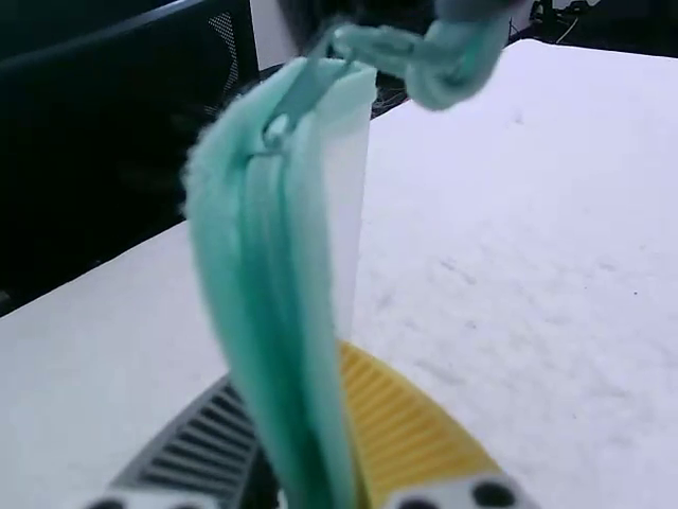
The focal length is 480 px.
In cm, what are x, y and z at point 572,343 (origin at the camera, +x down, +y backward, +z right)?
(5.6, -30.5, 14.8)

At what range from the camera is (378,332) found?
350 mm

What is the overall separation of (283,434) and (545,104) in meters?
0.598

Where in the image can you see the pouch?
(281, 286)

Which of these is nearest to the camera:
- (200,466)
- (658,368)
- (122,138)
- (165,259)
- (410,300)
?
(200,466)

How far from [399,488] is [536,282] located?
0.305 m

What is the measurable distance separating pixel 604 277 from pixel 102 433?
14.50 inches

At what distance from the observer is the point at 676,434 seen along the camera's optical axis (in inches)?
9.68

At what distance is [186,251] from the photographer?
48.2cm

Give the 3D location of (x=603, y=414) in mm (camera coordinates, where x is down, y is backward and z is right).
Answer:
(88, -264, 145)

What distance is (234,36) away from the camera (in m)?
0.615

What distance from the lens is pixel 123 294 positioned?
449 millimetres

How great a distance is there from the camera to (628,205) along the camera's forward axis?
1.310 feet

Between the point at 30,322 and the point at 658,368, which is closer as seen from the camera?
the point at 658,368

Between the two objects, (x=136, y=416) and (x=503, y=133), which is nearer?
(x=136, y=416)

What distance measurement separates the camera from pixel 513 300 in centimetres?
34.5

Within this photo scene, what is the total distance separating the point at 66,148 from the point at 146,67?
13.5cm

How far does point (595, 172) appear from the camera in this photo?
0.448 metres
